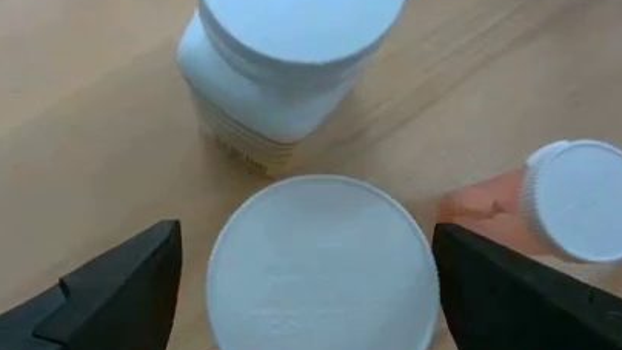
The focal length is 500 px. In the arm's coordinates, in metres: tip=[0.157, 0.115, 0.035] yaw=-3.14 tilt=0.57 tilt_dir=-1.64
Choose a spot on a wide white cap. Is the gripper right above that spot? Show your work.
Wide white cap: pixel (322, 286)
Spot straight below the gripper: (317, 246)
Offset right in the picture ≈ -0.002 m
Offset up in the picture ≈ -0.008 m
Picture right, in the arm's axes = (cos(yaw), sin(yaw)) = (cos(-3.14), sin(-3.14)) = (-1.000, -0.002)
Picture up, in the arm's axes = (-sin(yaw), cos(yaw)) = (0.002, -1.000)
Move = offset right * picture right + offset up * picture up = -0.002 * (-1.000, -0.002) + (-0.008) * (0.002, -1.000) = (0.002, 0.008) m
Goal = tip + move = (0.157, 0.115) + (0.002, 0.008) = (0.159, 0.123) m
Distance to move = sqrt(0.002^2 + 0.008^2) = 0.008 m
Lined up (within 0.02 m)? 0.008 < 0.02, so yes
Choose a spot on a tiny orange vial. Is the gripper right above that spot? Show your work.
Tiny orange vial: pixel (587, 201)
Spot straight below the gripper: (317, 246)
Offset right in the picture ≈ 0.055 m
Offset up in the picture ≈ 0.008 m
Picture right, in the arm's axes = (cos(yaw), sin(yaw)) = (cos(-3.14), sin(-3.14)) = (-1.000, -0.002)
Picture up, in the arm's axes = (-sin(yaw), cos(yaw)) = (0.002, -1.000)
Move = offset right * picture right + offset up * picture up = 0.055 * (-1.000, -0.002) + 0.008 * (0.002, -1.000) = (-0.055, -0.008) m
Goal = tip + move = (0.157, 0.115) + (-0.055, -0.008) = (0.102, 0.107) m
Distance to move = sqrt((-0.055)^2 + (-0.008)^2) = 0.056 m
Lined up (within 0.02 m)? 0.056 >= 0.02, so no
